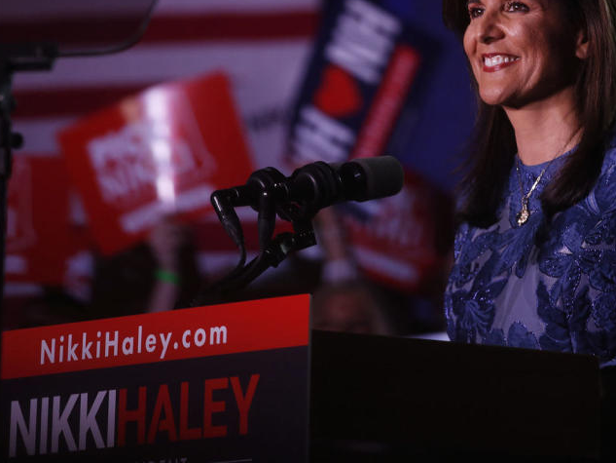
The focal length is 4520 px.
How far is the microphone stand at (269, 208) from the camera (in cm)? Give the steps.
Edges: (187, 304), (315, 239)
Physical size parallel to the image plane ≈ 20.7 cm
Size in the image = √((315 − 187)² + (304 − 239)²) = 144 px
Depth = focal length × physical size / size in the image = 4520 × 20.7 / 144 = 649.8 cm
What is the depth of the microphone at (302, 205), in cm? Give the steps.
Edges: (222, 227), (394, 157)
Physical size parallel to the image plane ≈ 27.1 cm
Size in the image = √((394 − 222)² + (227 − 157)²) = 186 px
Depth = focal length × physical size / size in the image = 4520 × 27.1 / 186 = 658.6 cm
